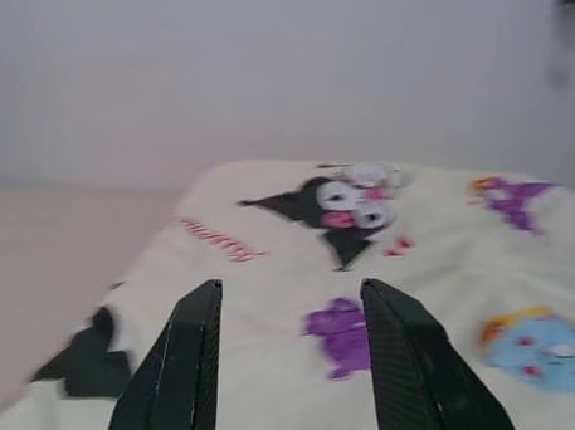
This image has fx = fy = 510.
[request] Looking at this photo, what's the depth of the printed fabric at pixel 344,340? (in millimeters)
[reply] I'd estimate 461 mm.
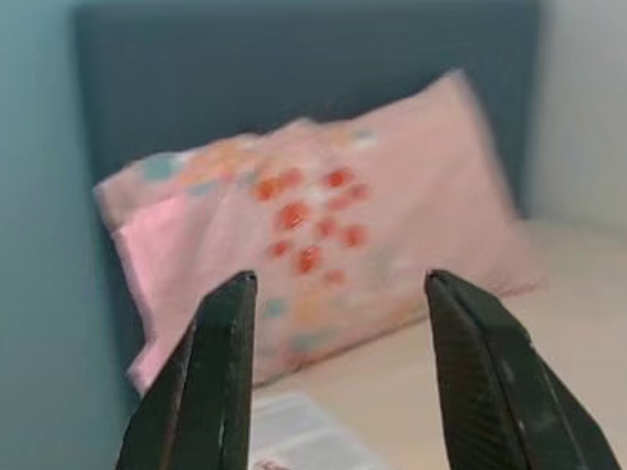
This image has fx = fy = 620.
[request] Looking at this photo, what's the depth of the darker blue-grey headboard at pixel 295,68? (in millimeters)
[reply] I'd estimate 944 mm.
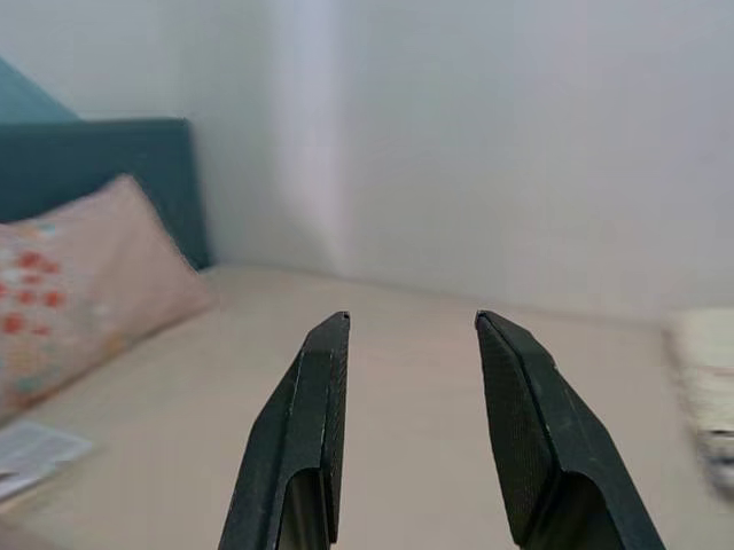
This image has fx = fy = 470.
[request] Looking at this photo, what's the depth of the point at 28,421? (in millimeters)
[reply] I'd estimate 816 mm.
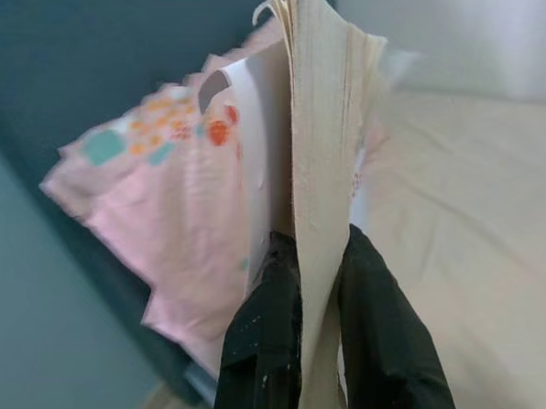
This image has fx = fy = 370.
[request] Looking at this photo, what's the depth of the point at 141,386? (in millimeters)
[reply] I'd estimate 860 mm.
